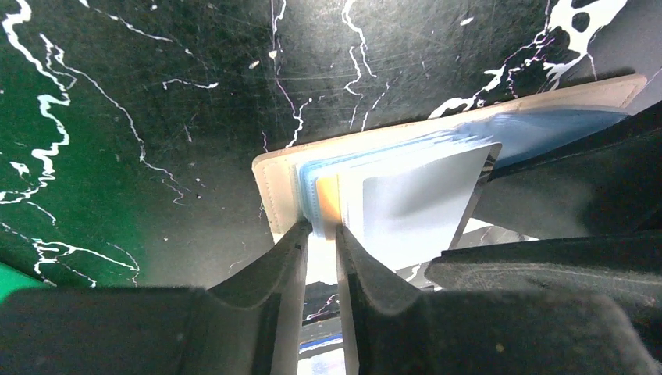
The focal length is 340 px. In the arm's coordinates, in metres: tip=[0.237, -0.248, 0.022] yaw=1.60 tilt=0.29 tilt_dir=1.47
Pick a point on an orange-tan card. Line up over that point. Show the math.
Orange-tan card: at (328, 199)
Where the gripper would land: (319, 231)
Offset right in the picture ≈ 0.004 m
Offset up in the picture ≈ 0.024 m
Picture right, in the arm's axes = (cos(yaw), sin(yaw)) = (cos(1.60), sin(1.60)) = (-0.029, 1.000)
Picture up, in the arm's axes = (-sin(yaw), cos(yaw)) = (-1.000, -0.029)
Move = offset right × picture right + offset up × picture up = 0.004 × (-0.029, 1.000) + 0.024 × (-1.000, -0.029) = (-0.024, 0.003) m
New position = tip + move = (0.237, -0.248) + (-0.024, 0.003) = (0.213, -0.245) m
Distance to move = √((-0.024)² + 0.003²) = 0.024 m
Already lined up (within 0.02 m)? 0.024 ≥ 0.02, so no
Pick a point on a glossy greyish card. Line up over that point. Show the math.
Glossy greyish card: at (414, 203)
Where the gripper would land: (319, 231)
Offset right in the picture ≈ 0.041 m
Offset up in the picture ≈ 0.011 m
Picture right, in the arm's axes = (cos(yaw), sin(yaw)) = (cos(1.60), sin(1.60)) = (-0.029, 1.000)
Picture up, in the arm's axes = (-sin(yaw), cos(yaw)) = (-1.000, -0.029)
Move = offset right × picture right + offset up × picture up = 0.041 × (-0.029, 1.000) + 0.011 × (-1.000, -0.029) = (-0.012, 0.041) m
New position = tip + move = (0.237, -0.248) + (-0.012, 0.041) = (0.225, -0.207) m
Distance to move = √((-0.012)² + 0.041²) = 0.043 m
Already lined up (within 0.02 m)? 0.043 ≥ 0.02, so no
